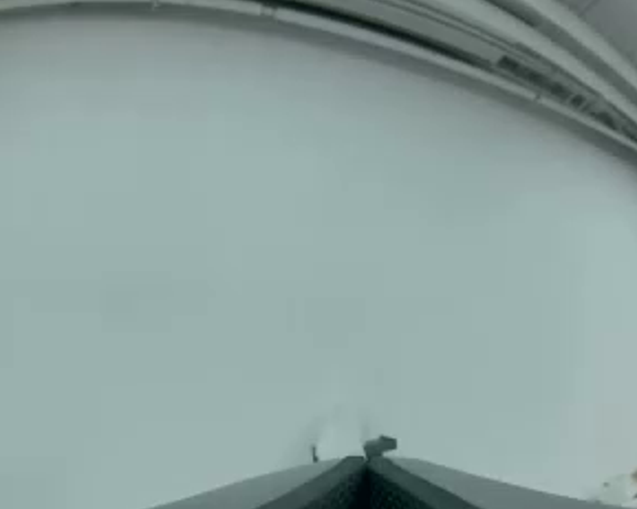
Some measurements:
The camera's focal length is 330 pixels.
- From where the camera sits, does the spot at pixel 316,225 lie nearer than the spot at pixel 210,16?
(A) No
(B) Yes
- B
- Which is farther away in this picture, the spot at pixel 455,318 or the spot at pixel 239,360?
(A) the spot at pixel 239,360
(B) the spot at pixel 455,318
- B
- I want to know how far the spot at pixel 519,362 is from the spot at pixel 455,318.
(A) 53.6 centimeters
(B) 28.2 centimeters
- B
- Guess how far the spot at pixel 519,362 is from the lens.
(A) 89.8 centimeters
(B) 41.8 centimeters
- A
